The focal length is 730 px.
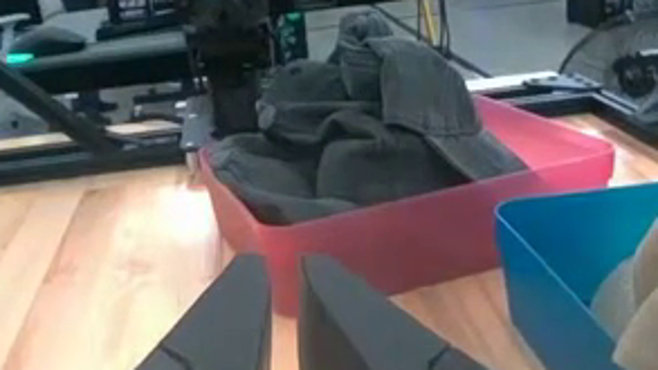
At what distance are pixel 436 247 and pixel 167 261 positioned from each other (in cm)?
20.3

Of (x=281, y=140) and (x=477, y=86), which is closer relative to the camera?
(x=281, y=140)

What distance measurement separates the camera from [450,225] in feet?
1.57

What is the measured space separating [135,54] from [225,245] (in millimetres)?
599

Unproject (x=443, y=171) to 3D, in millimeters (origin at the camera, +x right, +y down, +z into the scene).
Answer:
(71, -9, 482)

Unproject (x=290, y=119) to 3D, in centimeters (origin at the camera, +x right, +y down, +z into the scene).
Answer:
(-2.8, -4.6, 50.9)

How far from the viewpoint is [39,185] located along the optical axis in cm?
73.2

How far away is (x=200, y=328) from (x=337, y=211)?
0.38 meters

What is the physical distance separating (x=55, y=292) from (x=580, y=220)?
0.35 metres

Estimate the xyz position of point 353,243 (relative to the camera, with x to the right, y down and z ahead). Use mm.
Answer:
(13, 36, 455)

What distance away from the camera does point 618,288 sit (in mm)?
387

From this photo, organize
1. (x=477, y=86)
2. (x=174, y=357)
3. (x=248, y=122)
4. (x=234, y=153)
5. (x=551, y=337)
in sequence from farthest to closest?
(x=477, y=86) > (x=248, y=122) > (x=234, y=153) > (x=551, y=337) > (x=174, y=357)

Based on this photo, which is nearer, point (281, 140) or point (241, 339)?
point (241, 339)

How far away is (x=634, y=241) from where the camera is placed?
18.02 inches

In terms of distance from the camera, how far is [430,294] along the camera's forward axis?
48.3 cm

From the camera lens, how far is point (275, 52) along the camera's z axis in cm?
60.7

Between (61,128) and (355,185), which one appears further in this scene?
(61,128)

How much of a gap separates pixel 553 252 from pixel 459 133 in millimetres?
97

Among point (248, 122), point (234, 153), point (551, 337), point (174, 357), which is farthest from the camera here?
point (248, 122)

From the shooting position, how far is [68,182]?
28.85 inches

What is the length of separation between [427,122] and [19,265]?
1.112 feet

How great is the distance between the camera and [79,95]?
1.14 metres

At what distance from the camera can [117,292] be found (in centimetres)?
50.7
